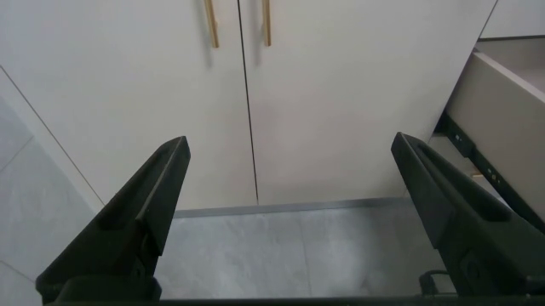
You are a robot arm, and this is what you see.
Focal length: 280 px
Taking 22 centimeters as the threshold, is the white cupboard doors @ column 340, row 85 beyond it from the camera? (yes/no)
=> Yes.
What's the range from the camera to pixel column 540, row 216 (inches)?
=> Roughly 16.9 inches.
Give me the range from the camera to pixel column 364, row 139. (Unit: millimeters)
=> Roughly 639 millimeters.
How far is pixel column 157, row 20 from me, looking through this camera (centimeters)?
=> Roughly 42.3 centimeters.
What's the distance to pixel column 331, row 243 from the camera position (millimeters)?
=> Roughly 851 millimeters.
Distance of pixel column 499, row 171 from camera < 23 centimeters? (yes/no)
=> No.
